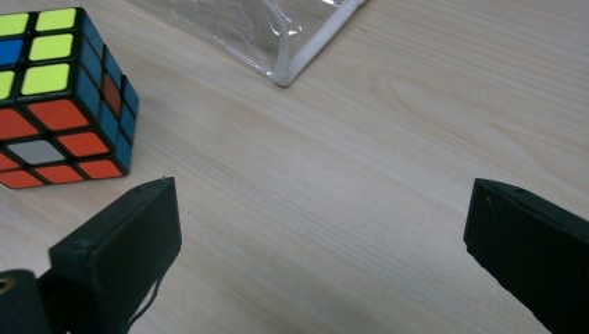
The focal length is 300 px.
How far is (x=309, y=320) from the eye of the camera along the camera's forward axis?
0.413 ft

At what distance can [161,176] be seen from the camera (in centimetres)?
15.7

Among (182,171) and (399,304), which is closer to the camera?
(399,304)

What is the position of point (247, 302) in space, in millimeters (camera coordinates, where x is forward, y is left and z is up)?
(129, 20, -58)

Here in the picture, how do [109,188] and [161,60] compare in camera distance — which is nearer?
[109,188]

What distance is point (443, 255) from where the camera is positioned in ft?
0.469

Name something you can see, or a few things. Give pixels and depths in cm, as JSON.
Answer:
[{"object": "cube", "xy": [60, 98], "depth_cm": 10.9}]

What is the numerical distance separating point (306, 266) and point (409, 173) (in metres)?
0.076

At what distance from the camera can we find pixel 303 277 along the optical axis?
0.443 ft

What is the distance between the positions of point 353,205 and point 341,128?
4.9cm

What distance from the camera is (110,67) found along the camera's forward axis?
151 mm

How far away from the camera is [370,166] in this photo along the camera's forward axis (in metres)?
0.167

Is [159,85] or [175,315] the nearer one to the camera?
[175,315]

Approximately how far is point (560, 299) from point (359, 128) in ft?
0.421

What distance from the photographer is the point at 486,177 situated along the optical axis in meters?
0.167

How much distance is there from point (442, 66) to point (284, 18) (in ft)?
0.400

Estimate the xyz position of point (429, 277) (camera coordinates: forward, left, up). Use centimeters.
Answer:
(13.7, -6.2, -5.1)

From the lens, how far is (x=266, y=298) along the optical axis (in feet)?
0.426
